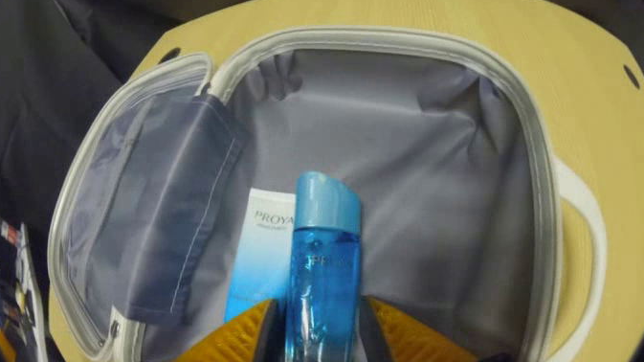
what is distance of the blue bottle at pixel column 323, row 284 to the camera
5.8 in
what is distance of point column 520, row 95 to the camera
6.1 in
what is distance of point column 442, row 345 to the camera
3.6 in
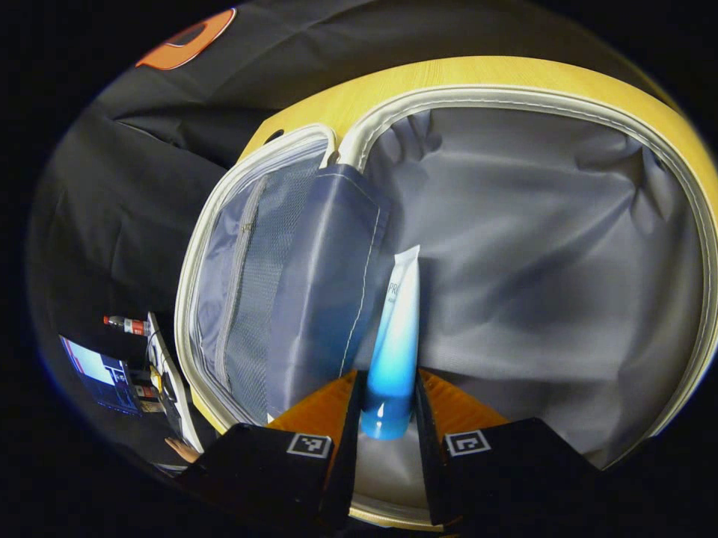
what is distance of point column 430, row 262 to the camera
5.5 in
what is distance of point column 287, row 430 to the camera
2.7 in
what is distance of point column 302, row 441 to the camera
2.3 in
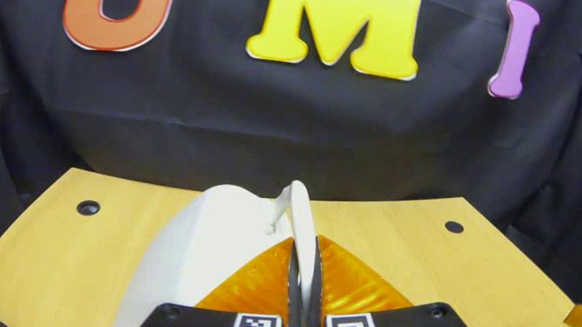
what is distance of point column 488, row 257 to the camera
18.0 in
what is distance of point column 147, row 155 to the camera
20.9 in
what is distance of point column 406, row 42 to the camera
17.8 in
